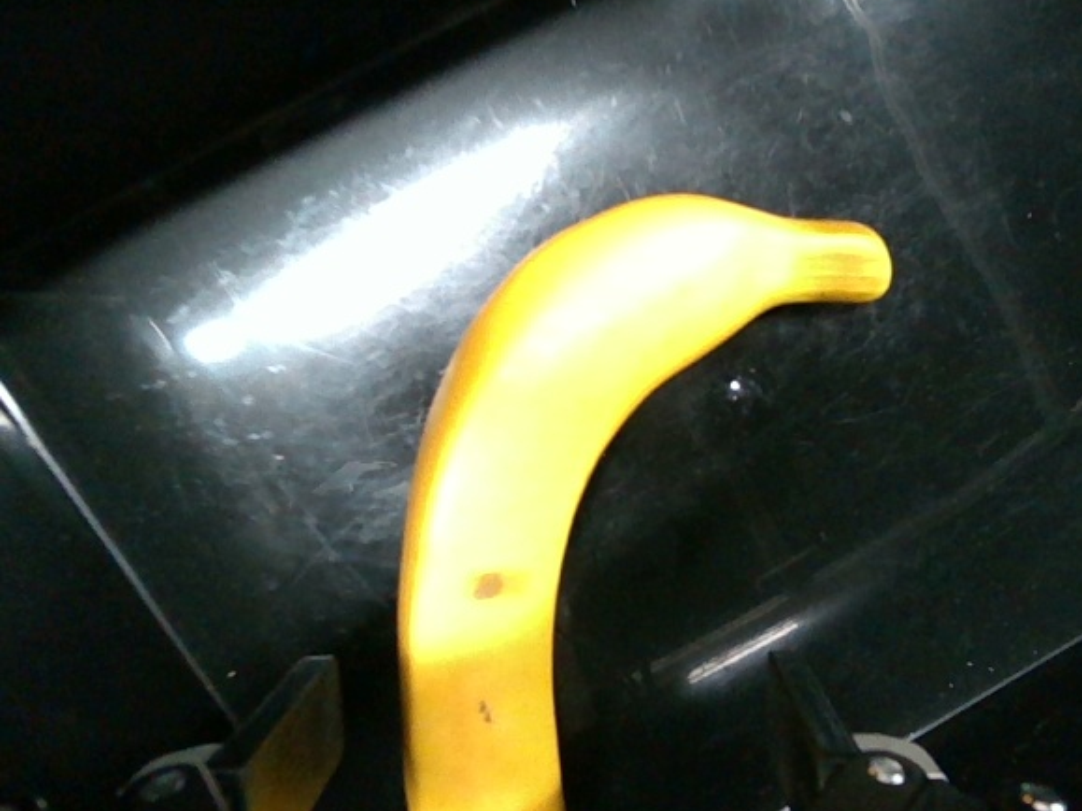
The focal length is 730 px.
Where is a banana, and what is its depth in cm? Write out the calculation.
Position in the image: (542, 499)
Opposite edges: (406, 773), (739, 205)
Size in the image = √((739 - 406)² + (773 - 205)²) = 658 px
Physical size ≈ 13.6 cm
Distance = focal length · physical size / size in the image = 730 · 13.6 / 658 = 15.1 cm
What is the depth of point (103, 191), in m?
0.155
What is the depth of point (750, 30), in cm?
17.2
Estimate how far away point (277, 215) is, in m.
0.164
